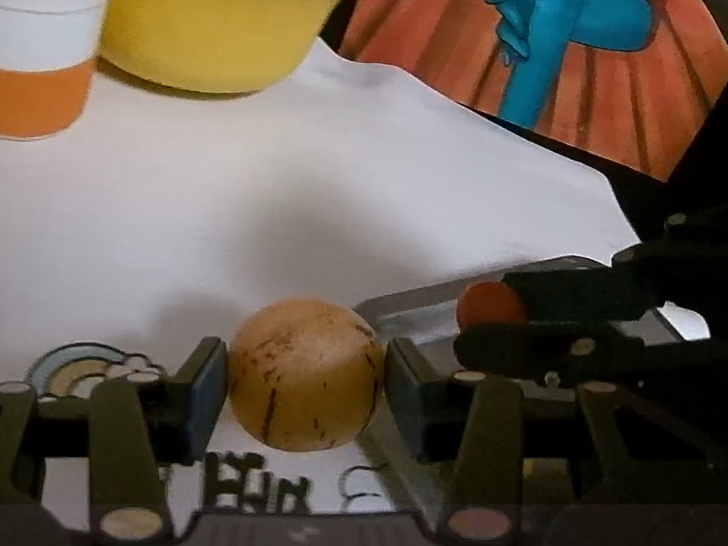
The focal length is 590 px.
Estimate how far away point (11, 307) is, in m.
0.202
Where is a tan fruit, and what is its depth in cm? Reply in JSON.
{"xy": [306, 372], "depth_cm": 14.6}
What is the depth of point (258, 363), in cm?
14.9
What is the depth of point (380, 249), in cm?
31.1
